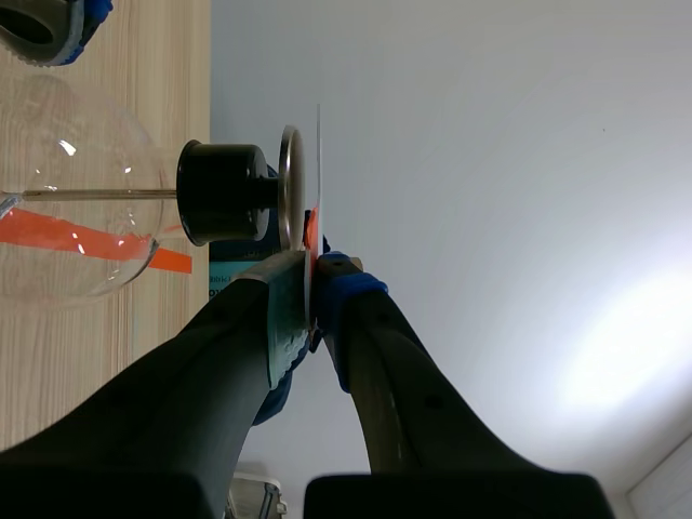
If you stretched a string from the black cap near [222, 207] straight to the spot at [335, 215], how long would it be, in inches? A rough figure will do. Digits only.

38

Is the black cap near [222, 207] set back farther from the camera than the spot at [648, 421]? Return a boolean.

False

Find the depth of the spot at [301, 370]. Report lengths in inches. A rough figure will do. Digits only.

60

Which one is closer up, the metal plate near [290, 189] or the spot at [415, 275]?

metal plate near [290, 189]

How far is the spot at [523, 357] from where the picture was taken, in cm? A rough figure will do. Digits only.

147

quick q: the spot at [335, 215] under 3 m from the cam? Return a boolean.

True

